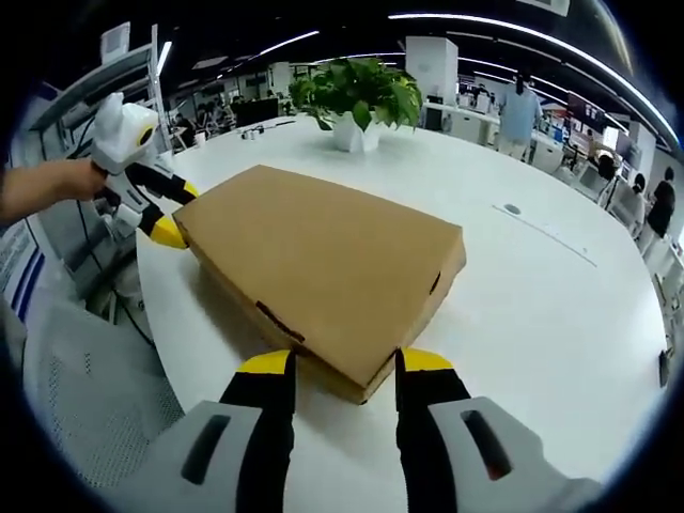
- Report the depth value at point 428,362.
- It's roughly 88 millimetres from the lens.
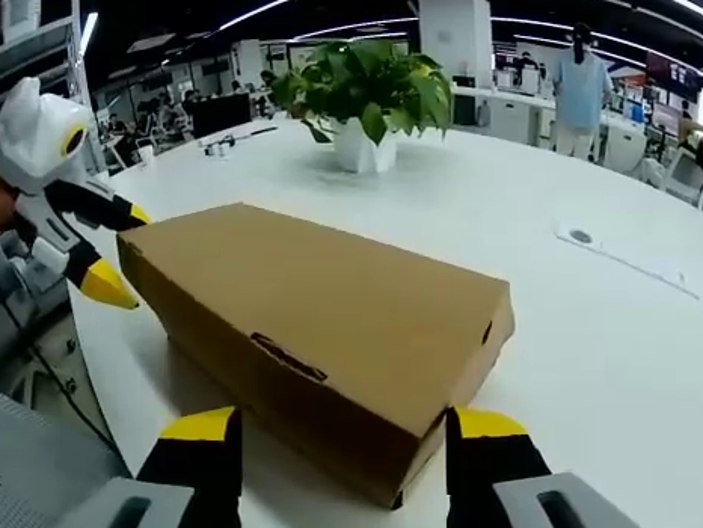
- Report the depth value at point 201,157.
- It's roughly 1027 millimetres from the lens.
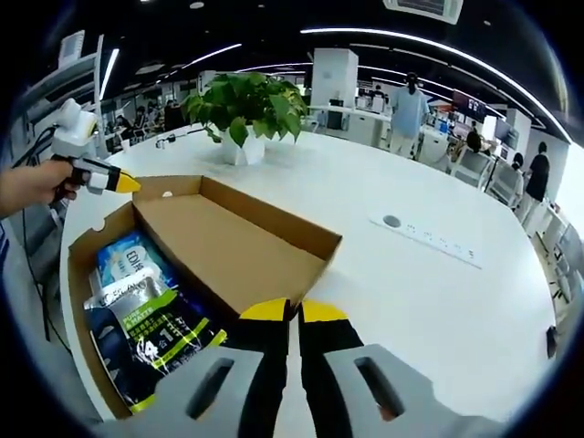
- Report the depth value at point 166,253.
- It's roughly 193 millimetres from the lens.
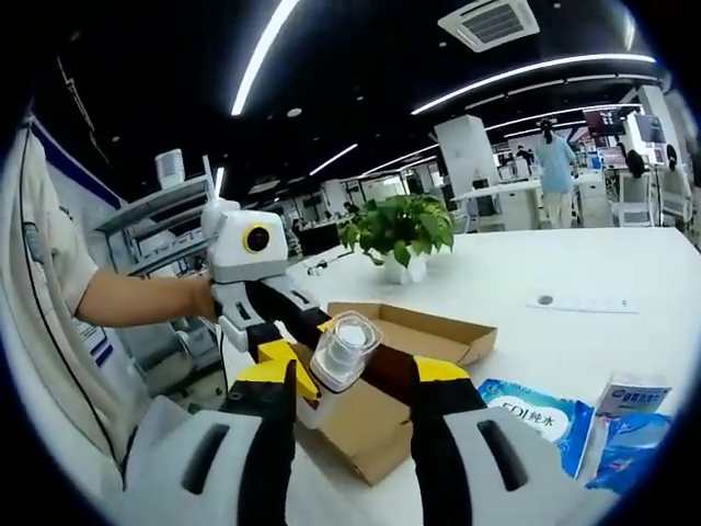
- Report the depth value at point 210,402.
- It's roughly 1342 millimetres from the lens.
